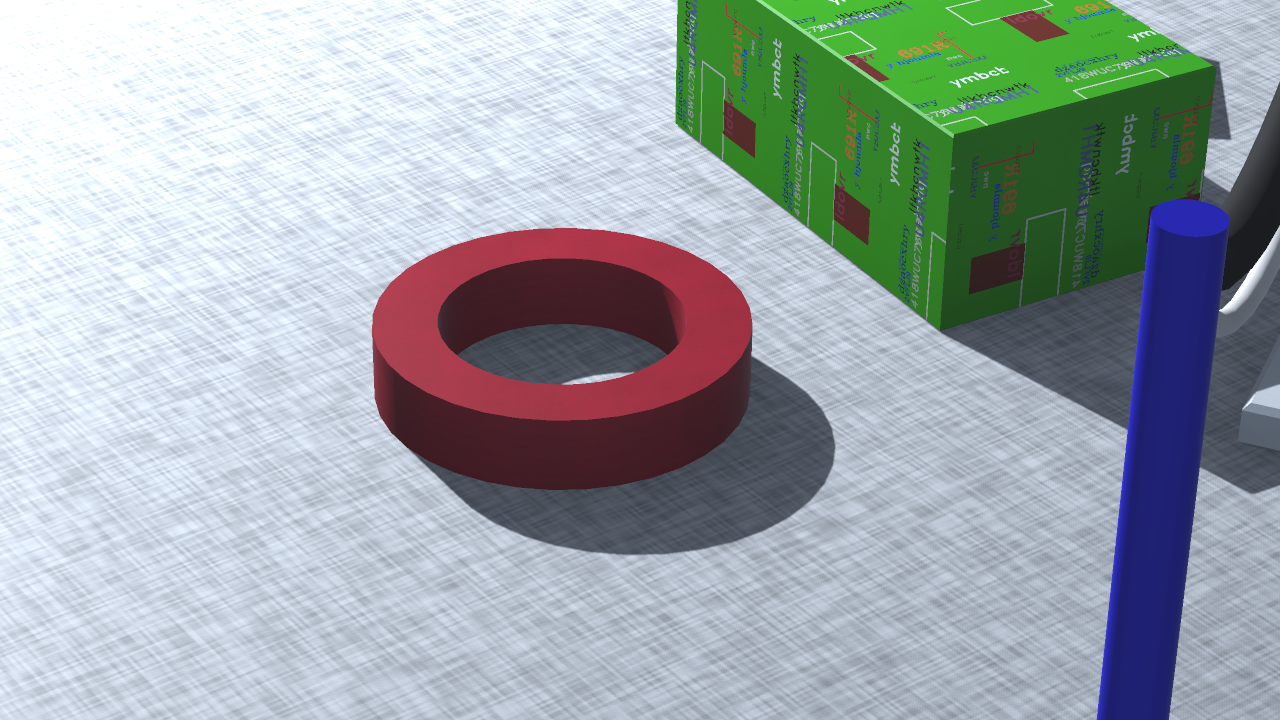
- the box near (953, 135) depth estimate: 96.1 centimeters
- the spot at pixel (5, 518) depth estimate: 90.1 centimeters
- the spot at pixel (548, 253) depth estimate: 98.8 centimeters
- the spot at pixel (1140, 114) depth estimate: 99.7 centimeters
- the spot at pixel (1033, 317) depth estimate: 100.5 centimeters
